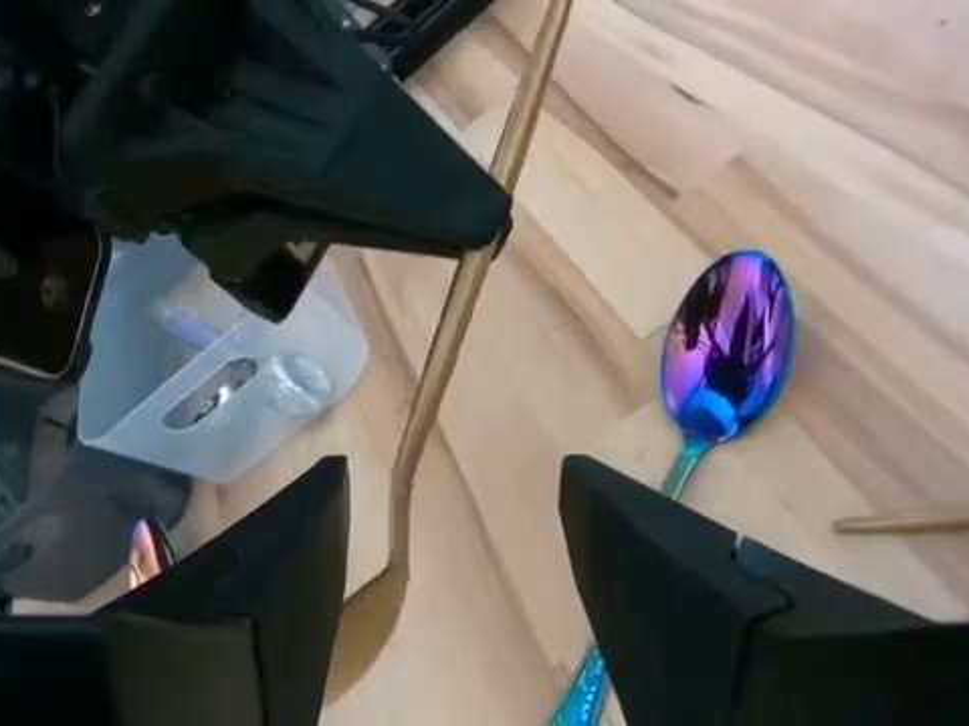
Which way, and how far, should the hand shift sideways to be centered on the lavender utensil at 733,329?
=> right 0.099 metres
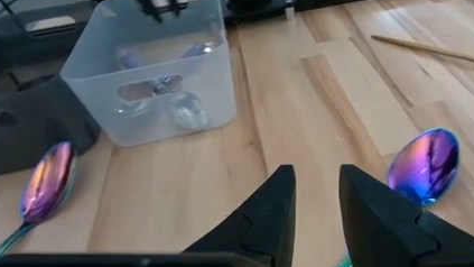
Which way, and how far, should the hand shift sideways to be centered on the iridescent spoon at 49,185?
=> left 0.201 metres
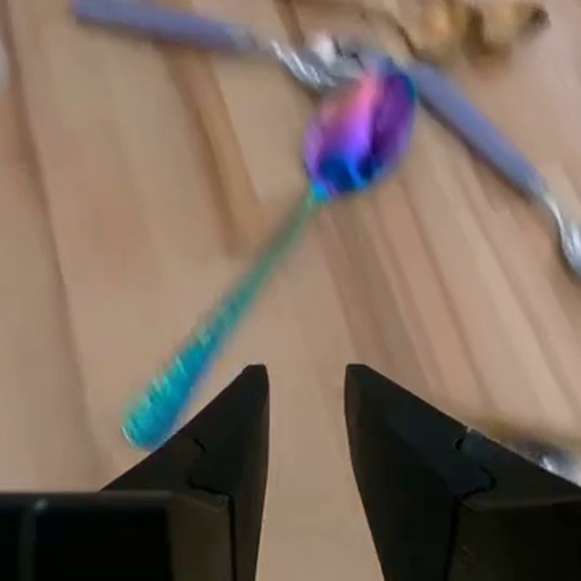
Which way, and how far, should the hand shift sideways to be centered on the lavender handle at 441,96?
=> right 0.081 metres
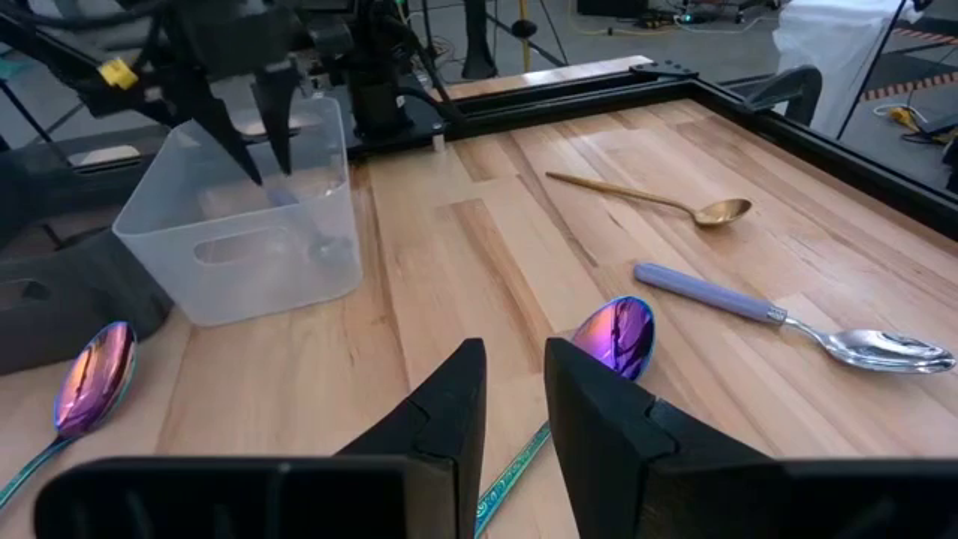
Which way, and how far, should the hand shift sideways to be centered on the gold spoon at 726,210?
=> right 0.186 metres
